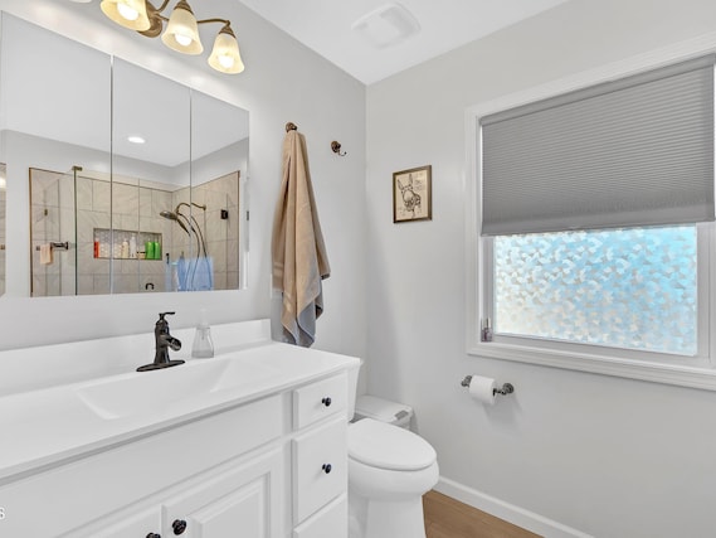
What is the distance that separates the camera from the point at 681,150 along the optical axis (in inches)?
56.5

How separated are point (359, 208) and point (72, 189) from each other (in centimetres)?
148

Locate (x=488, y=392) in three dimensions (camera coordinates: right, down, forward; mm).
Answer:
(624, 593, 1753)

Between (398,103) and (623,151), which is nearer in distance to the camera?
(623,151)

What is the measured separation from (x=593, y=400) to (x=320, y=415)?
3.99ft

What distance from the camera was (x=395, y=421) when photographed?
77.2 inches

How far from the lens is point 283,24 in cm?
172

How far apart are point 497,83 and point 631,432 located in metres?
1.68

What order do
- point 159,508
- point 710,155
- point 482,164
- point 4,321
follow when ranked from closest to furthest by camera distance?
1. point 159,508
2. point 4,321
3. point 710,155
4. point 482,164

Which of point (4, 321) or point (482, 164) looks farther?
point (482, 164)

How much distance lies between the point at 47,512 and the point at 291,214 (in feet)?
4.28

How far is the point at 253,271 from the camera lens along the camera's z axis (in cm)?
162

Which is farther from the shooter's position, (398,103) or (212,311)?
(398,103)

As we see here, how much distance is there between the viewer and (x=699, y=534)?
1395 mm

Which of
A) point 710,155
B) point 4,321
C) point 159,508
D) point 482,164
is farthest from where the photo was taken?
point 482,164

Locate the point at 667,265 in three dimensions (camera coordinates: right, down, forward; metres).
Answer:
(1.25, -0.02, 1.51)

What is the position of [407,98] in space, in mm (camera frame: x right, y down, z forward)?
(284, -1009, 2136)

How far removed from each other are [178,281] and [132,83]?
724mm

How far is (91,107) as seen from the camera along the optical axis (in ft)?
3.72

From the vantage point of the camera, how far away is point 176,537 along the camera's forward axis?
78 cm

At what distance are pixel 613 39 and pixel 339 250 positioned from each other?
155 centimetres

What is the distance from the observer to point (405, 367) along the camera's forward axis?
214cm

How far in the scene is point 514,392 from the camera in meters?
1.78
